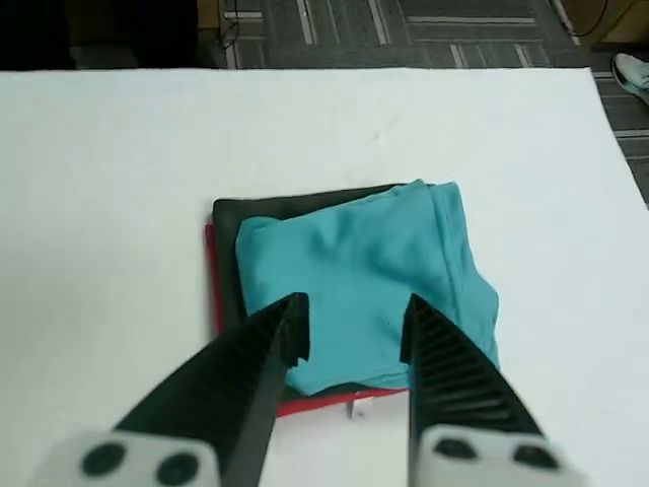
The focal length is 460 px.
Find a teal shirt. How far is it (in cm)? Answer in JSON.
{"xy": [355, 255], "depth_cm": 29.9}
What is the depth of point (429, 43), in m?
1.360
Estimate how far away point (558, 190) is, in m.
0.422
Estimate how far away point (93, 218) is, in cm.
34.3
